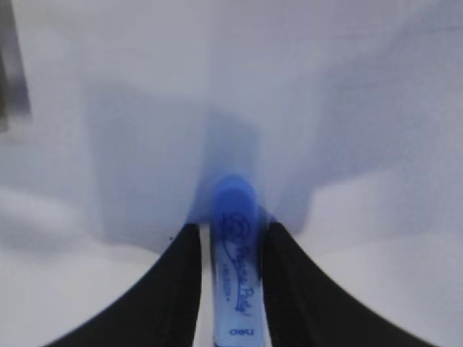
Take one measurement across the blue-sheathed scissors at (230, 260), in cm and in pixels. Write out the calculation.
Actual span ≈ 1.4 cm
Edges: (212, 261), (257, 260)
Span in pixels = √((257 − 212)² + (261 − 260)²) = 45 px
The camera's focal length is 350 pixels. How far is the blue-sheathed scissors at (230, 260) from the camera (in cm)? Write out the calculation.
Distance from the camera = focal length × actual span ÷ span in pixels = 350 × 1.4 ÷ 45 = 10.9 cm
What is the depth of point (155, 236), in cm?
11.8
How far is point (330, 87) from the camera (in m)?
0.10
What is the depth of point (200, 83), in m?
0.10
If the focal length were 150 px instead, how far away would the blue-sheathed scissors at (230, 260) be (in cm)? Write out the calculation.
Distance from the camera = focal length × actual span ÷ span in pixels = 150 × 1.4 ÷ 45 = 4.7 cm
